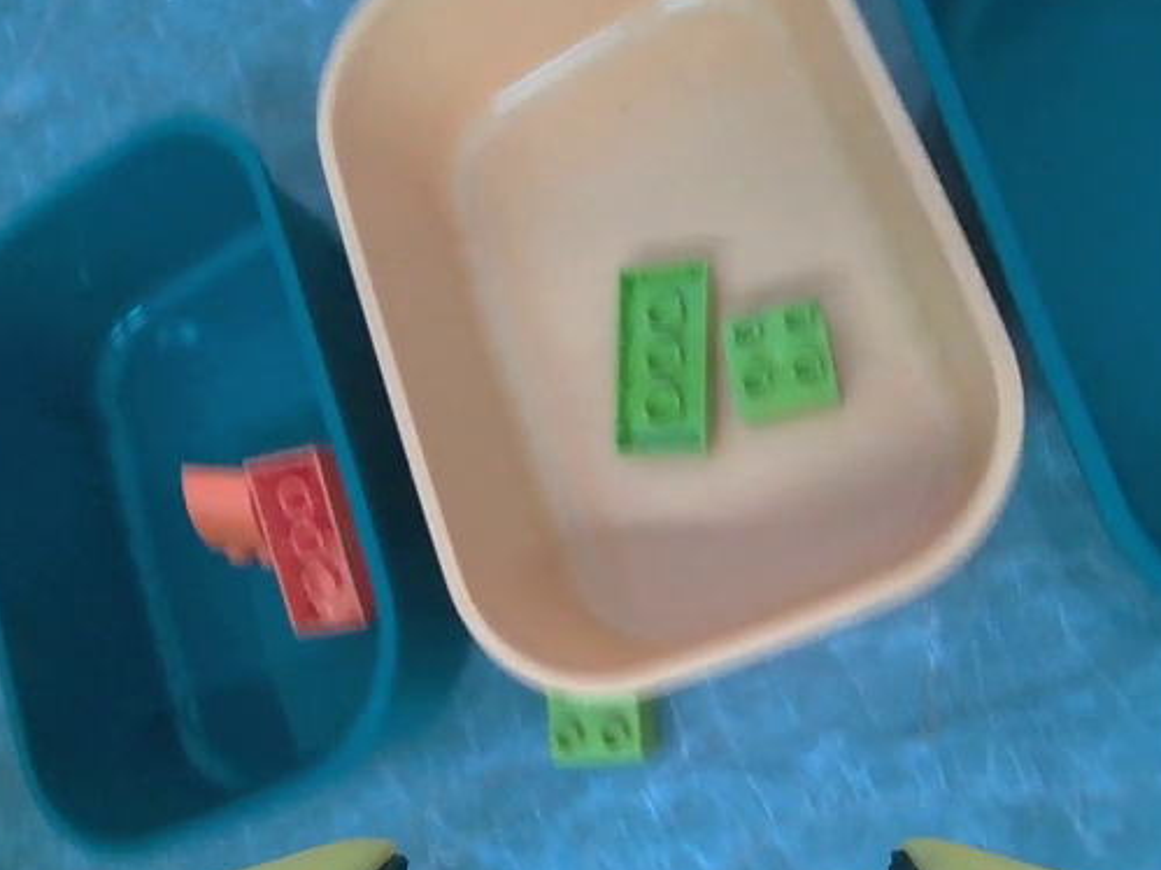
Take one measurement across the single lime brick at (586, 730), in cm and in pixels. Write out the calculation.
Real span: about 3.1 cm
Endpoints: (550, 730), (643, 730)
Span in pixels = 643 - 550 = 93 px
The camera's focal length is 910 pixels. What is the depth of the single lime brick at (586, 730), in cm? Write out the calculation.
Depth = focal length * real span / span in pixels = 910 * 3.1 / 93 = 30.3 cm
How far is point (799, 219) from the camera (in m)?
0.302
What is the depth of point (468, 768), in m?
0.330
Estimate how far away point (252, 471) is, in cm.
32.7
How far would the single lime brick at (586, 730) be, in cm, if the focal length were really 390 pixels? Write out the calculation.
Depth = focal length * real span / span in pixels = 390 * 3.1 / 93 = 13.0 cm
